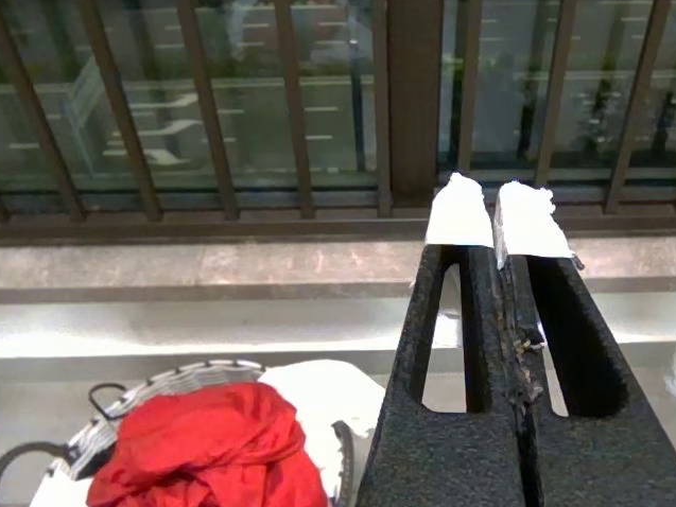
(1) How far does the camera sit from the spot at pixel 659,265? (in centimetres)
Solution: 105.6 cm.
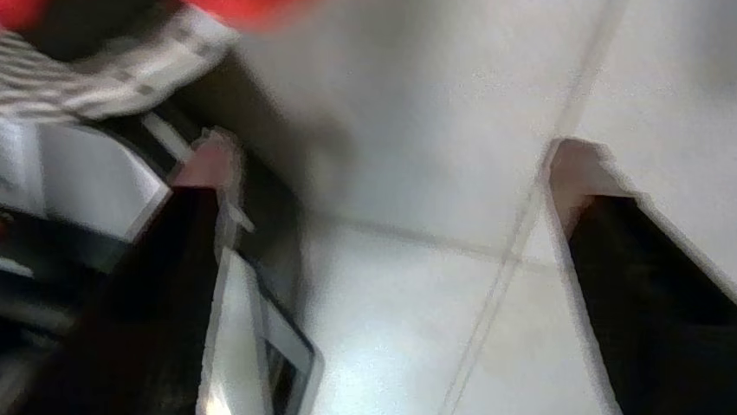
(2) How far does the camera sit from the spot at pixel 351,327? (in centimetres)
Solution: 78.5 cm.
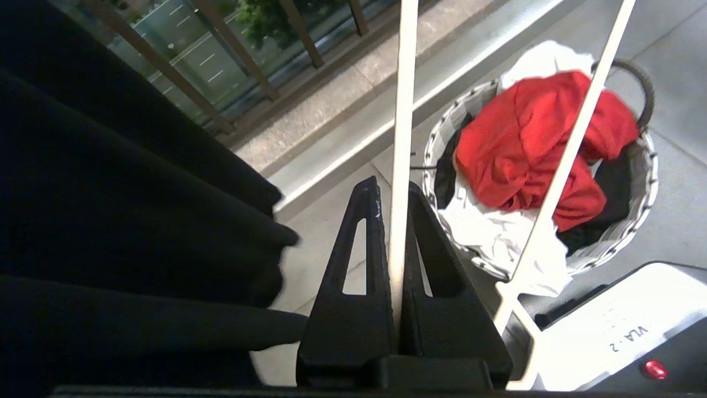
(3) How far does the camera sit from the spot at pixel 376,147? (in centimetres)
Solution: 102.8 cm.
